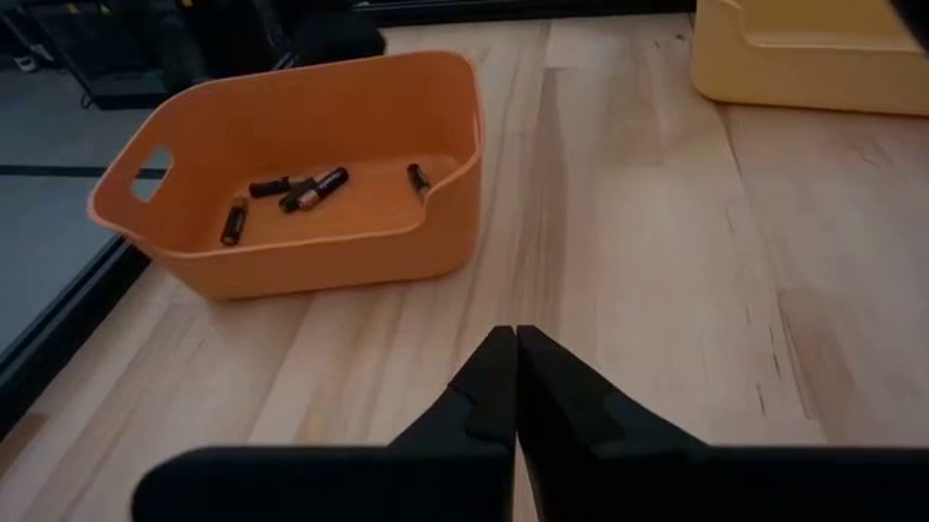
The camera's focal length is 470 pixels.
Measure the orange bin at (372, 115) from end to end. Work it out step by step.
True size ≈ 19.8 cm
Endpoints: (89, 204), (481, 158)
Size in pixels = sqrt((481 - 89)^2 + (204 - 158)^2) = 395 px
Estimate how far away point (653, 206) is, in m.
0.30
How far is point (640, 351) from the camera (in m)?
0.23
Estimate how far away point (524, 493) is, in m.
0.19
